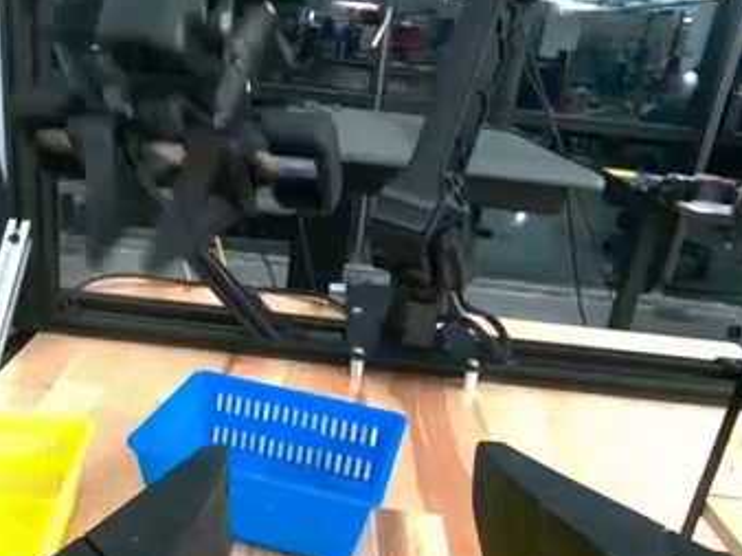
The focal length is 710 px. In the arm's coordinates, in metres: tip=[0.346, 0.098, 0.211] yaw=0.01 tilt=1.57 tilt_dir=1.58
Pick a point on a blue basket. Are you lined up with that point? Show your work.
Blue basket: pixel (315, 445)
Where the gripper would land if it went straight down: below the image
Gap right in the image ≈ 0.022 m
Gap up in the image ≈ 0.349 m
Image right, in the arm's axes = (cos(yaw), sin(yaw)) = (cos(0.01), sin(0.01)) = (1.000, 0.010)
Image up, in the arm's axes = (-sin(yaw), cos(yaw)) = (-0.010, 1.000)
Move = gap right × image right + gap up × image up = 0.022 × (1.000, 0.010) + 0.349 × (-0.010, 1.000) = (0.019, 0.349) m
Target = tip + move = (0.346, 0.098) + (0.019, 0.349) = (0.365, 0.447) m
Distance to move = √(0.019² + 0.349²) = 0.350 m
Lined up (within 0.02 m)? 0.350 ≥ 0.02, so no
